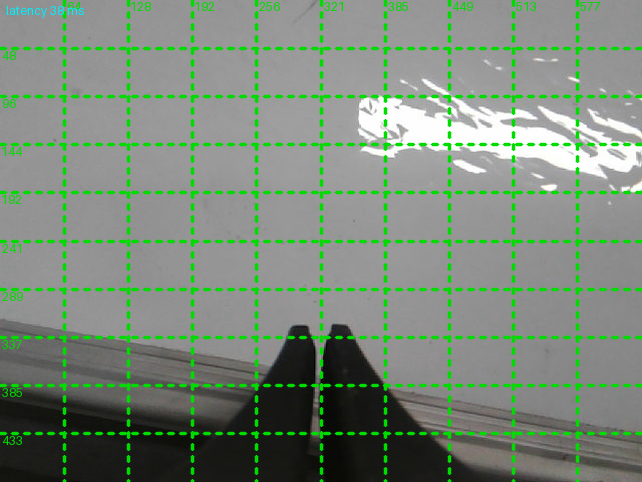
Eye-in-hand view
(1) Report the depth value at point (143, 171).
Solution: about 17.6 cm
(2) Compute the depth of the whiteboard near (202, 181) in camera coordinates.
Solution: about 17.5 cm
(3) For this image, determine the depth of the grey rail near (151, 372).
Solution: about 16.2 cm
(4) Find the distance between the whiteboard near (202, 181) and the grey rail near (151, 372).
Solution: about 6.6 cm
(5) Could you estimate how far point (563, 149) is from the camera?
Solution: about 17.9 cm
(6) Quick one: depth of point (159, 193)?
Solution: about 17.4 cm
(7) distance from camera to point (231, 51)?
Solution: about 18.5 cm
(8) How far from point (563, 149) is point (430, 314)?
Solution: about 7.7 cm
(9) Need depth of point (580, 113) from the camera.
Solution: about 18.2 cm
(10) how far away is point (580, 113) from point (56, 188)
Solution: about 18.9 cm
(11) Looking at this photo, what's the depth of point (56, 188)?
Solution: about 17.4 cm
